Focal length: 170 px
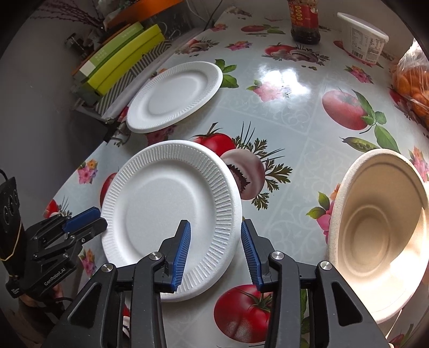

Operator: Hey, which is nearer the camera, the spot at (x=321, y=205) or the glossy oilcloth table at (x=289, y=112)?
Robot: The spot at (x=321, y=205)
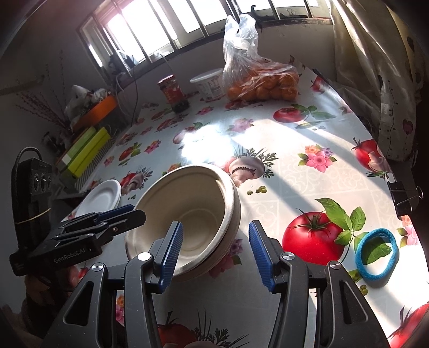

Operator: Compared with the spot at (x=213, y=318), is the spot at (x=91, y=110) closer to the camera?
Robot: No
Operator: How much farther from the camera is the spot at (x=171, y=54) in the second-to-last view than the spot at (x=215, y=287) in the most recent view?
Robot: 22.3 centimeters
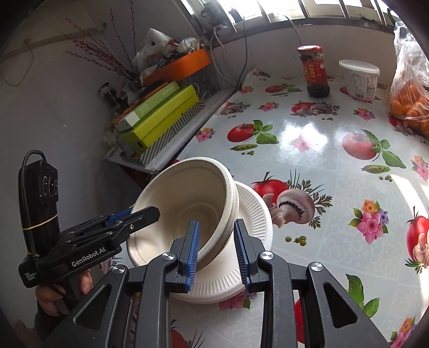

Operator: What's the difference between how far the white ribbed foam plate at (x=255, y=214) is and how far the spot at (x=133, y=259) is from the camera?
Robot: 6.0 centimeters
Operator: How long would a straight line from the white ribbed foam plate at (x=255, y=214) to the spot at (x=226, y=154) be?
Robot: 16.3 centimeters
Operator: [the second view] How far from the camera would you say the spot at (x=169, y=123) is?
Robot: 50.3 centimeters
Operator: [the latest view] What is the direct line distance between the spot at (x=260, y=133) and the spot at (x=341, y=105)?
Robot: 22.0 centimeters
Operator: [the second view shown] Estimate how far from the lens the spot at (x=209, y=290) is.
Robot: 14.7 centimeters
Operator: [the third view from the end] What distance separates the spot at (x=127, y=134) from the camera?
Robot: 25.8 centimeters
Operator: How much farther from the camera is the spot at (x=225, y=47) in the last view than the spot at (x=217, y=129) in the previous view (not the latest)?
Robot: 12.3 centimeters
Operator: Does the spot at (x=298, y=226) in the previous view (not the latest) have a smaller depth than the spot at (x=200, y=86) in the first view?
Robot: Yes
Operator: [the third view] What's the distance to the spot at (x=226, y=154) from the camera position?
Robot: 32.6 centimeters
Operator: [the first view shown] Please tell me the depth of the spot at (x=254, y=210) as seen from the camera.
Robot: 14.6 centimeters
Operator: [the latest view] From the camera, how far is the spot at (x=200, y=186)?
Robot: 18.8 centimeters
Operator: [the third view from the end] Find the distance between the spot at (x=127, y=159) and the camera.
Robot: 23.3 centimeters
